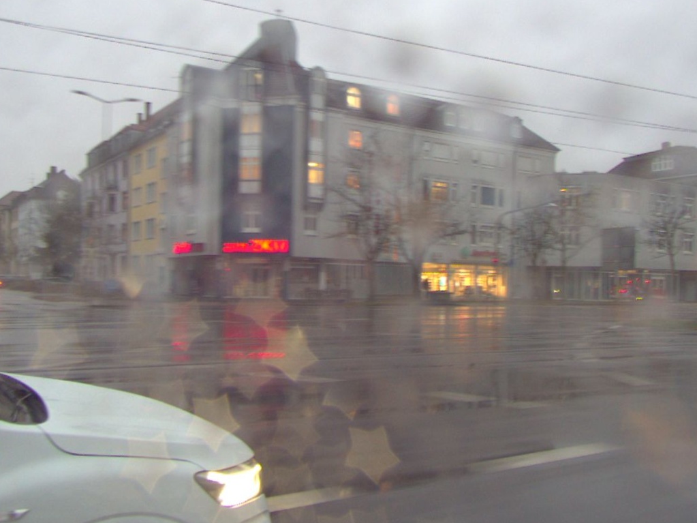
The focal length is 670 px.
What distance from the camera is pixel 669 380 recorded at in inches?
1013

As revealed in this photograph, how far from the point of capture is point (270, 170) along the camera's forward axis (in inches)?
1849

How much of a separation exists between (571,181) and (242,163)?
3116 cm

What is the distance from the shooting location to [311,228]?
49640mm

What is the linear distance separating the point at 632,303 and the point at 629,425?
4.38 m

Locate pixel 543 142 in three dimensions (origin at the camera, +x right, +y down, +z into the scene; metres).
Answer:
(18.03, -10.70, 65.56)

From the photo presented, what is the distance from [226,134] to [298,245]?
920 centimetres

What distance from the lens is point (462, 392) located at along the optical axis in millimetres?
8916

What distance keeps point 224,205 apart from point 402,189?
51.8 feet

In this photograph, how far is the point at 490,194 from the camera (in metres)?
62.0

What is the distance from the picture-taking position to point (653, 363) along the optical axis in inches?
1029

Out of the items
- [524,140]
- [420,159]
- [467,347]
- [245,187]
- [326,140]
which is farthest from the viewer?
[524,140]

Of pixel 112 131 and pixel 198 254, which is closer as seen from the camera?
pixel 112 131

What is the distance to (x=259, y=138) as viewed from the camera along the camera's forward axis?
47.1 m

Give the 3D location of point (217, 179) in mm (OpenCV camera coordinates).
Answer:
(-9479, -5667, 47535)

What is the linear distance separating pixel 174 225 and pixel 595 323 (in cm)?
3438

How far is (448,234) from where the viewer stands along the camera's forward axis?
194 feet

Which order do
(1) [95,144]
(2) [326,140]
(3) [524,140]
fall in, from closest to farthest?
(1) [95,144] → (2) [326,140] → (3) [524,140]

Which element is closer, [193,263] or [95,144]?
[95,144]

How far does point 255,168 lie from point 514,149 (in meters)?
27.9

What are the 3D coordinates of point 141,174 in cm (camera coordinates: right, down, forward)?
(-1973, -803, 6228)

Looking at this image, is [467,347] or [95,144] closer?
[467,347]

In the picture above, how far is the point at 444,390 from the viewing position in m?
8.94
